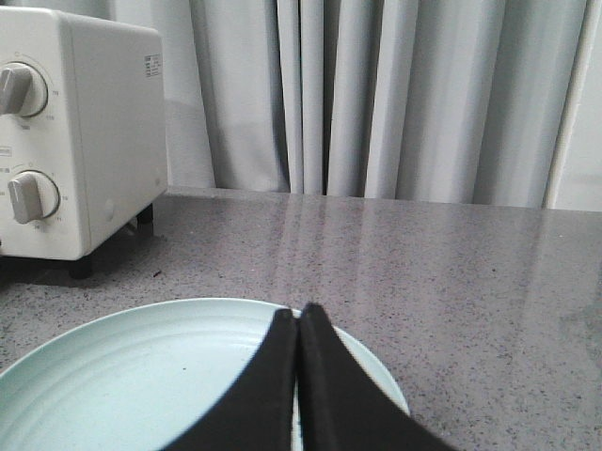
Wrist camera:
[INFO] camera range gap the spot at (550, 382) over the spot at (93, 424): 5.7 centimetres.
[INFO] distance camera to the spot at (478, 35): 62.0 centimetres.
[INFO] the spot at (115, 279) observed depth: 38.5 centimetres.
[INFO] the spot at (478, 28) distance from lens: 61.9 centimetres.
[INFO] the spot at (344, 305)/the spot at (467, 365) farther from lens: The spot at (344, 305).
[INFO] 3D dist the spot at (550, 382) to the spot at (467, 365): 4.9 centimetres.
